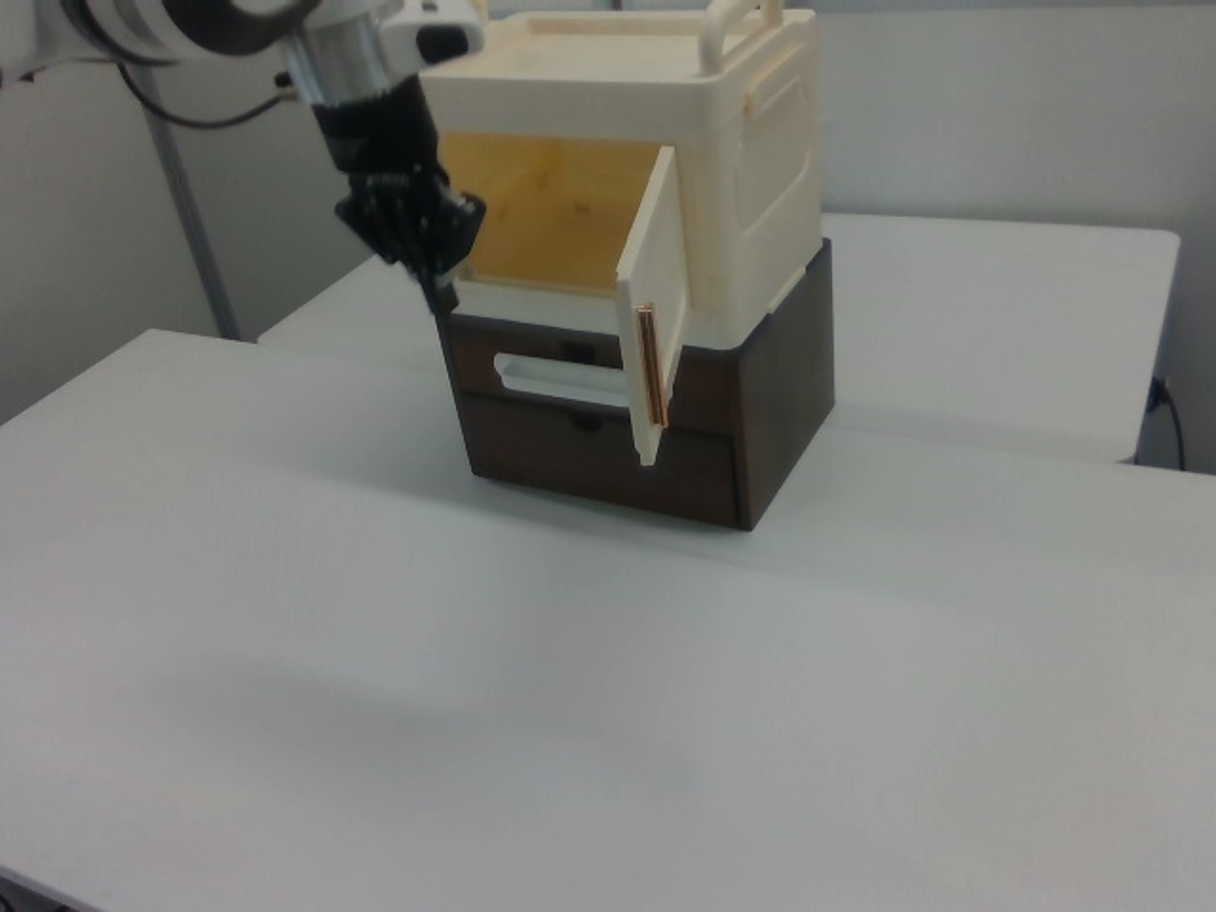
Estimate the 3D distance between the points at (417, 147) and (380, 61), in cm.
6.4
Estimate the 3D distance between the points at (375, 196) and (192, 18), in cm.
20.4
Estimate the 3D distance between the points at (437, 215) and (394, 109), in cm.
8.6
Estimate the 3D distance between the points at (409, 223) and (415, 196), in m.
0.02
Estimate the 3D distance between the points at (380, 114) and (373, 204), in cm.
8.0
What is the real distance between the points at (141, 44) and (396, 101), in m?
0.16
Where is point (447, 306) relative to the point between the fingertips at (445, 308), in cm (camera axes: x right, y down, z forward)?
0.3, 0.0, -1.4
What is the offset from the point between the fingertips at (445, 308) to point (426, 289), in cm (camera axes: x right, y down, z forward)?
-1.1, -1.2, -1.9
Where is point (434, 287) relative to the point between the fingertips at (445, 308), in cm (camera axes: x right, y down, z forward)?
-0.5, -1.2, -2.5
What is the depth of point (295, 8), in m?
0.67
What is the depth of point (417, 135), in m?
0.78
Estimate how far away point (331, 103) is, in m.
0.76
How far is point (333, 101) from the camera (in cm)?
75.8
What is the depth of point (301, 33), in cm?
71.7
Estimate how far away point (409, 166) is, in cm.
78.8
